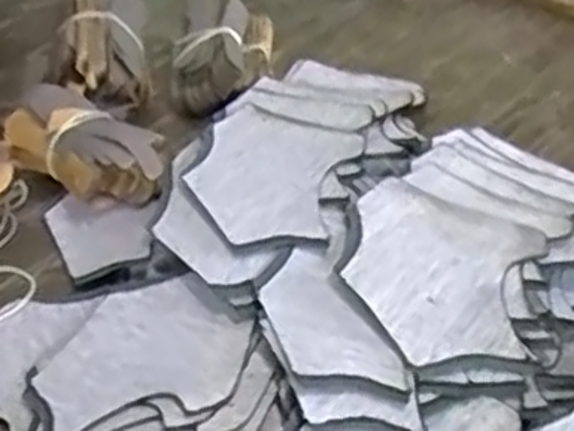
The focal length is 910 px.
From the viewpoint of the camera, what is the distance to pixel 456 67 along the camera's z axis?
0.68 m

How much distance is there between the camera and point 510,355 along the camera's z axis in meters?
0.42

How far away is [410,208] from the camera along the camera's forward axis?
1.647 ft

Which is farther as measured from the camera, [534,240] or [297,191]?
[297,191]

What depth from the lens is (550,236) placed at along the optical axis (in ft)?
1.55

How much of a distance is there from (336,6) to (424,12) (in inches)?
2.92

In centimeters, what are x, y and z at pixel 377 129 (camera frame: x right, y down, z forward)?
(5.7, -5.5, 57.3)

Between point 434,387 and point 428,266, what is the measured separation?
0.07 metres

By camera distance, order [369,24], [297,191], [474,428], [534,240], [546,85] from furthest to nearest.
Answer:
[369,24], [546,85], [297,191], [534,240], [474,428]

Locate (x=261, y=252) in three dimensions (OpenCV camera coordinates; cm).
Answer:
(-1.4, 2.0, 49.3)

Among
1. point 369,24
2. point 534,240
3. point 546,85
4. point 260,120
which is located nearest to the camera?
point 534,240

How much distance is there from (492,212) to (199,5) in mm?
292

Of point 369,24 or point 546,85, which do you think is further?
point 369,24

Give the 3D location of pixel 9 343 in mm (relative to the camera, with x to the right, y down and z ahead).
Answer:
(-152, 70, 507)

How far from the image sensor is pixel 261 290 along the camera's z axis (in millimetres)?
476

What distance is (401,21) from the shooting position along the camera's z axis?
28.47 inches

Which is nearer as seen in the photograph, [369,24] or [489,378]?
[489,378]

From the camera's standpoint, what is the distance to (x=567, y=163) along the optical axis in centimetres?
58.1

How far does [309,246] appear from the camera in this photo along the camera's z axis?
49.2 centimetres

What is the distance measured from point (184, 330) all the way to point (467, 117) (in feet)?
0.87

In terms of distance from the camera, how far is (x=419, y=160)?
1.809ft

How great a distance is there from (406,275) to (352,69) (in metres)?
0.27

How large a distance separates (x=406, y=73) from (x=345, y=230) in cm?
22.4
